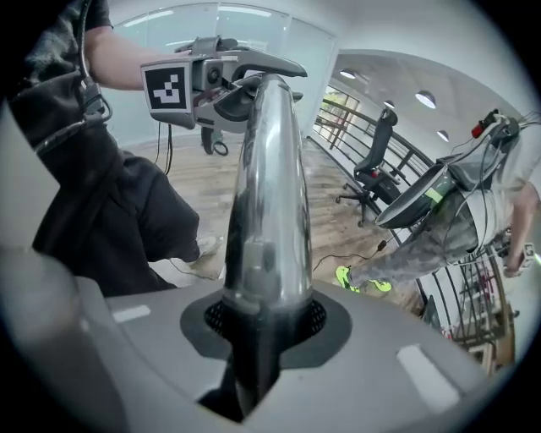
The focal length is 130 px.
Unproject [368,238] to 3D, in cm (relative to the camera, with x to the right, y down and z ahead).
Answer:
(110.6, 30.2, 121.7)

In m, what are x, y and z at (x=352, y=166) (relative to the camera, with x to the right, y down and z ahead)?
(1.516, -0.849, 2.048)

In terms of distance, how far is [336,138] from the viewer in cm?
216.5

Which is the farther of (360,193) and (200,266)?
(360,193)

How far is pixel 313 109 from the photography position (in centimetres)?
222.9

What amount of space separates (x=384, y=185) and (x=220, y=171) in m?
1.782

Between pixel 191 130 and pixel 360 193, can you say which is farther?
pixel 191 130

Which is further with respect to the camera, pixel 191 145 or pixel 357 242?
pixel 191 145

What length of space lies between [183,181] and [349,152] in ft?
9.636

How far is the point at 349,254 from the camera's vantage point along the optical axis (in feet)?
3.493

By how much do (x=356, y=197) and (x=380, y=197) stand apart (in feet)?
1.144

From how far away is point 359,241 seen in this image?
1.174m

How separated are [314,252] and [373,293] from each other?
27.68 inches

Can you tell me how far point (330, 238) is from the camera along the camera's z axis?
113.1cm

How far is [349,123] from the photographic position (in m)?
2.030

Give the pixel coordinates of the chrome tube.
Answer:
[271,195]

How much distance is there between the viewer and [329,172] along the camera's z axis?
6.209ft

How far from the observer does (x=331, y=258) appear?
100.9 cm
